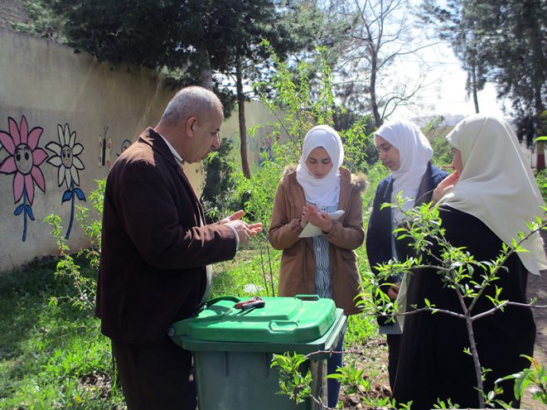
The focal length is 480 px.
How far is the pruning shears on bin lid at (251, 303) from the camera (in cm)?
186.3
